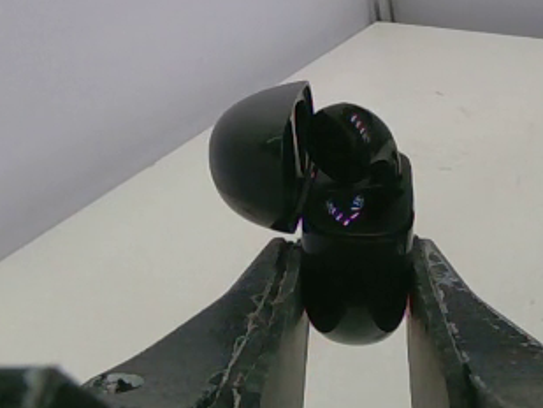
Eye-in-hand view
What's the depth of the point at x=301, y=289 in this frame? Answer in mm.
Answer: About 126 mm.
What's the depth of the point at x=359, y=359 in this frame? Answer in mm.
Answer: About 442 mm.
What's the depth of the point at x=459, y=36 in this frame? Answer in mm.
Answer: About 837 mm.
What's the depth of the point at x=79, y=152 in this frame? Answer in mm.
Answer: About 703 mm.
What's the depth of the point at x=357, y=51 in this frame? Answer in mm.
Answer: About 870 mm.
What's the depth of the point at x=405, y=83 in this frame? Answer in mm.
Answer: About 760 mm.
